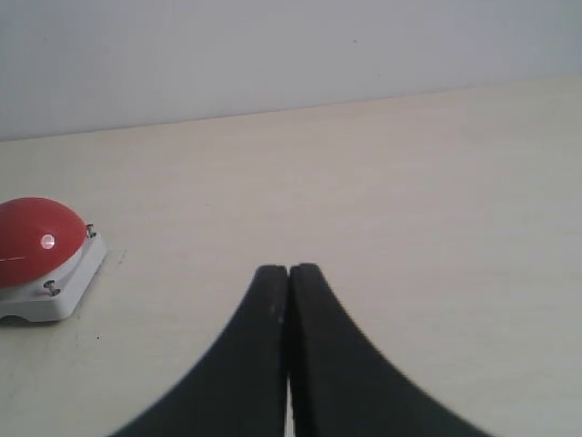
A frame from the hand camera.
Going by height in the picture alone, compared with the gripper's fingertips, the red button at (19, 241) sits higher.
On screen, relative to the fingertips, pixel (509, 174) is higher.
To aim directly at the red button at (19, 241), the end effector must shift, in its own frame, down.
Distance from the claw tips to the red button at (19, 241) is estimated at 0.33 meters.
